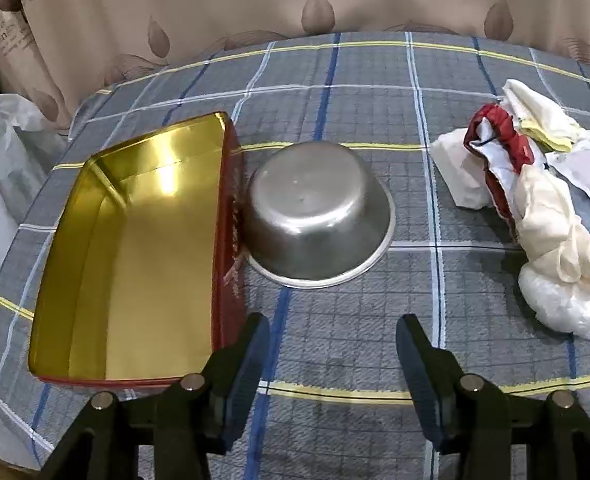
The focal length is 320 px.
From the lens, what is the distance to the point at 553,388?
14.0cm

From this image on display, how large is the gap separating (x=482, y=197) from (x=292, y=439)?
217 millimetres

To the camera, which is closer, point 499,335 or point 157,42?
point 499,335

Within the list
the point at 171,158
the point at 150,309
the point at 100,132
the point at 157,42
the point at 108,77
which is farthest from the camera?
the point at 108,77

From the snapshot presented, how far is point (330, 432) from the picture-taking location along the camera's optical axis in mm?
164

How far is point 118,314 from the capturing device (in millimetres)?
237

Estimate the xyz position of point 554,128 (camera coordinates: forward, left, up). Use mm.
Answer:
(192, -217, 95)

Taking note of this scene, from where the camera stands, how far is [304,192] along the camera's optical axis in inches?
8.47

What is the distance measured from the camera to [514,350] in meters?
0.16

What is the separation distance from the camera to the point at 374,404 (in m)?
0.17

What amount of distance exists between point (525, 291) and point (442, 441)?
0.505 ft

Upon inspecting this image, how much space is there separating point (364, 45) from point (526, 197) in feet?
1.14

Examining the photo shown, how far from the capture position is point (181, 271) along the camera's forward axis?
0.25m

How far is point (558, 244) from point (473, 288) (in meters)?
0.07

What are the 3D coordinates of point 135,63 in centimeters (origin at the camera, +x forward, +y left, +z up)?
(50.2, 32.3, 33.8)

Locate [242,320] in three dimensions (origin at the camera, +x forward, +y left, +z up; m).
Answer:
(0.204, 0.035, -0.053)

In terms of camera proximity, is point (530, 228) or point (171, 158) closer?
point (530, 228)

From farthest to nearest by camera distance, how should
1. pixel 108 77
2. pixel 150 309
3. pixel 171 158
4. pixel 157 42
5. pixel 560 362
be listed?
pixel 108 77
pixel 157 42
pixel 171 158
pixel 150 309
pixel 560 362

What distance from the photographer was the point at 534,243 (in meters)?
0.15

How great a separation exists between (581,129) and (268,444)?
0.38 metres

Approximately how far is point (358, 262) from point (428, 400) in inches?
5.88

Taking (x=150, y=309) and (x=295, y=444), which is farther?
(x=150, y=309)

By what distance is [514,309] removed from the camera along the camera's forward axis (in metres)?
0.18
